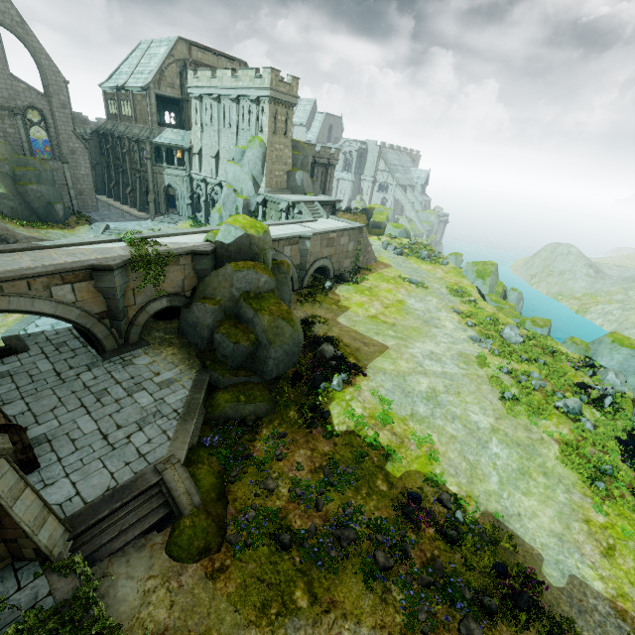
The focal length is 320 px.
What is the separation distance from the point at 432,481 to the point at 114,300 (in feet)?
55.7

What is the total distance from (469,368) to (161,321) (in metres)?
19.8

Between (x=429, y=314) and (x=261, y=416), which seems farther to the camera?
(x=429, y=314)

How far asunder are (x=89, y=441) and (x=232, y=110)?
114 ft

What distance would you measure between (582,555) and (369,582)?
27.6 feet

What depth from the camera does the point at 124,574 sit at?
9.37 m

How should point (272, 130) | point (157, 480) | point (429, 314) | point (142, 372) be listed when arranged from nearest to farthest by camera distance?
1. point (157, 480)
2. point (142, 372)
3. point (429, 314)
4. point (272, 130)

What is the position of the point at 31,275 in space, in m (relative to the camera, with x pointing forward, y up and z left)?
(12.95, 1.72, 11.67)

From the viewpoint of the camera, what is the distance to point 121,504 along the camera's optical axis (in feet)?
33.7

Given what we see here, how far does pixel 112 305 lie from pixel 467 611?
737 inches

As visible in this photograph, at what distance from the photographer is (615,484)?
46.2ft

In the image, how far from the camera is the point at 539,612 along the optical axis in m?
9.96

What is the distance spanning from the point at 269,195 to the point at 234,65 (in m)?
26.0

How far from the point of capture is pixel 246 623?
29.4 feet

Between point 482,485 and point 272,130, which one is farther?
point 272,130

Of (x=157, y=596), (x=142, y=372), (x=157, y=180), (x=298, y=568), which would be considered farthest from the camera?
(x=157, y=180)

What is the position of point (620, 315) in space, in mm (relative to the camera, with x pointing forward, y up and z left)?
(48250, 377, -46064)

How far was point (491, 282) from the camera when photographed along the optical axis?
3553 cm

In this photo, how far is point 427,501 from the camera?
1294 cm

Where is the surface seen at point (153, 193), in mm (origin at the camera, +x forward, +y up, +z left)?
(41500, 16146, 21463)

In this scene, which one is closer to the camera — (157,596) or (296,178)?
(157,596)

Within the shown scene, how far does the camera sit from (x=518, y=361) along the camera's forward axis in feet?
70.2

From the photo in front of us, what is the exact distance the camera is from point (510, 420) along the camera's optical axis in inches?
652
